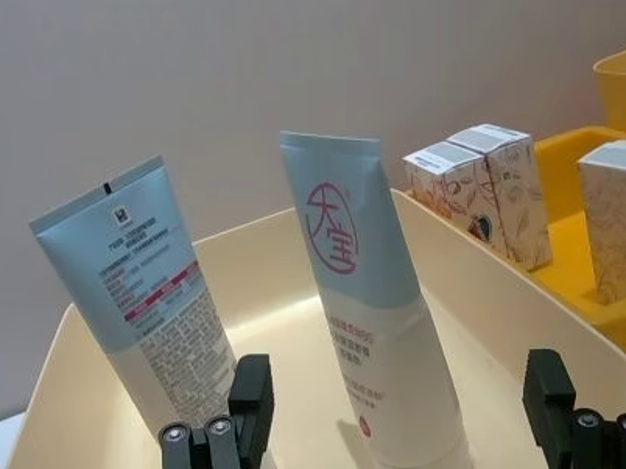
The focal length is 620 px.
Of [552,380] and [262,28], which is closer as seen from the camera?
[552,380]

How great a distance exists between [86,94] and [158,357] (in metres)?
0.234

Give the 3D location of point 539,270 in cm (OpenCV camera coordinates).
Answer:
(16.6, 2.6, 43.4)

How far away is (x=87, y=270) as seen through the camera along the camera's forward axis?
0.261 metres

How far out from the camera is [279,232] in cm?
48.5

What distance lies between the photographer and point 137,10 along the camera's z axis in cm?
42.6

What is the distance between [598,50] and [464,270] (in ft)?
0.886

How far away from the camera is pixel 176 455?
0.497 ft

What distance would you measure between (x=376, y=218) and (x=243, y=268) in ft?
0.905

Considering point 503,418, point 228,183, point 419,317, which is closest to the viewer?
point 419,317

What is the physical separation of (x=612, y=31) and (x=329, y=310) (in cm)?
39.0

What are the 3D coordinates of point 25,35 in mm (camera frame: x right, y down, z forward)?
(-184, -128, 419)

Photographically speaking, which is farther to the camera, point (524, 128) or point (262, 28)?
point (524, 128)

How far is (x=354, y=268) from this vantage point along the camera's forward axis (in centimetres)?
24.1

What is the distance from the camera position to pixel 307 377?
409 mm

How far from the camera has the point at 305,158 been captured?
25.2 cm

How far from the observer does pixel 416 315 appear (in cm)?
23.8

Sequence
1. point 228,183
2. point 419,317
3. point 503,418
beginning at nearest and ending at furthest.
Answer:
1. point 419,317
2. point 503,418
3. point 228,183

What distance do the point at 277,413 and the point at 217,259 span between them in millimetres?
143

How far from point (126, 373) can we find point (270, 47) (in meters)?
0.265

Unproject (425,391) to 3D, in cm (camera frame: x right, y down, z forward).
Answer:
(4.8, 6.6, 25.2)

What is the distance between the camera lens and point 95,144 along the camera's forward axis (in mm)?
448

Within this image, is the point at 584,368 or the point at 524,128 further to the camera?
the point at 524,128
